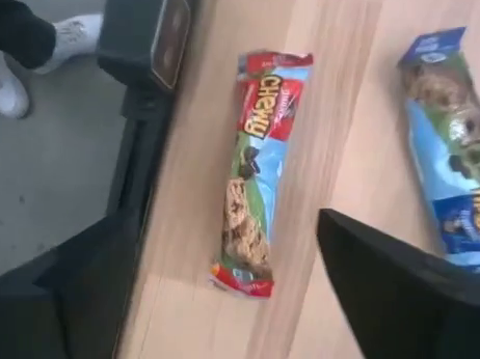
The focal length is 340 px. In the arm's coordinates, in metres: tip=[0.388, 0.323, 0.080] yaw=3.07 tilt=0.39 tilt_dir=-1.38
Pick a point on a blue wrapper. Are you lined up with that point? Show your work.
Blue wrapper: at (463, 188)
Spot straight below the gripper: (231, 210)
Error right in the image ≈ 0.117 m
Error up in the image ≈ 0.010 m
Image right, in the arm's axes = (cos(yaw), sin(yaw)) = (cos(3.07), sin(3.07)) = (-0.997, 0.072)
Image up, in the arm's axes = (-sin(yaw), cos(yaw)) = (-0.072, -0.997)
Move = error right × image right + error up × image up = 0.117 × (-0.997, 0.072) + 0.010 × (-0.072, -0.997) = (-0.117, -0.002) m
Target = tip + move = (0.388, 0.323) + (-0.117, -0.002) = (0.271, 0.321) m
Length of the move = √((-0.117)² + (-0.002)²) = 0.117 m
Lined up (within 0.02 m)? 0.117 ≥ 0.02, so no
